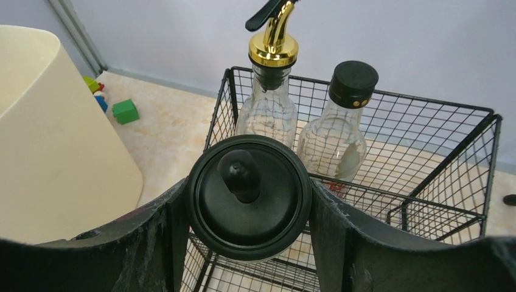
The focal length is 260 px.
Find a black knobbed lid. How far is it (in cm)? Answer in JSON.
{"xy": [247, 191], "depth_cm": 10.5}
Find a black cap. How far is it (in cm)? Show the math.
Location: (353, 82)
Edges: (342, 106), (362, 62)
Span in the image = sqrt((362 - 342)^2 + (106 - 62)^2) = 48 px
Actual span: about 3.5 cm
Depth = focal length * actual span / span in the image = 260 * 3.5 / 48 = 19.0 cm
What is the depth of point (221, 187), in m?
0.126
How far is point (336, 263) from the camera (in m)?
0.092
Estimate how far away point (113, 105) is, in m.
0.529
